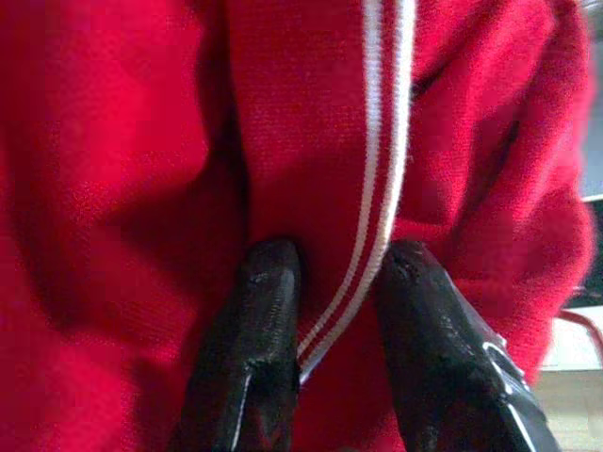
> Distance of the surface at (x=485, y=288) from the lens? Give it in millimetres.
94mm.
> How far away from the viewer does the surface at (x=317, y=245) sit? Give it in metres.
Depth: 0.090m.
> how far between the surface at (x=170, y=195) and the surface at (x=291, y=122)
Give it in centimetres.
approx 3.1cm
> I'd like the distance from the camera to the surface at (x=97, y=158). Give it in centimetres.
Around 7.2cm.
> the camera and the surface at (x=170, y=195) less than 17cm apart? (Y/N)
Y.
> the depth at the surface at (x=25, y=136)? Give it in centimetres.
It's 6.7cm away.
